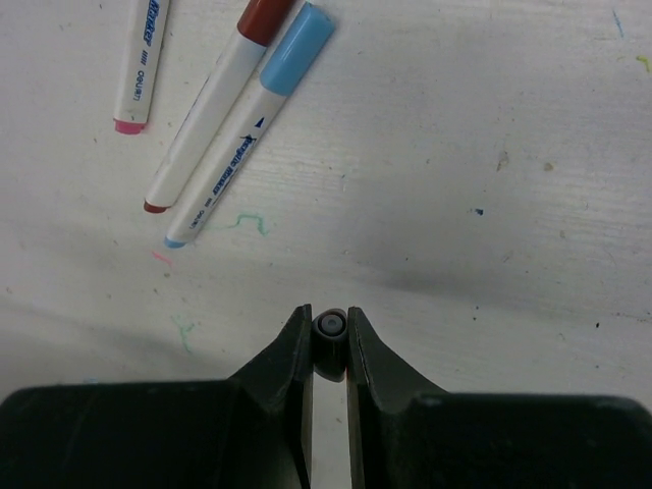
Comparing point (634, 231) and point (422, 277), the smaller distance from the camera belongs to point (634, 231).
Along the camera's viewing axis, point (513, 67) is 12.7 centimetres out.
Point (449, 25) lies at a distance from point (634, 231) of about 9.4 centimetres.
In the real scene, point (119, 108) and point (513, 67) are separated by 15.0 centimetres, point to point.
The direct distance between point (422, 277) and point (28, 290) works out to 24.9 centimetres.
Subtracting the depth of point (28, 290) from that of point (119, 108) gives -9.1 centimetres.
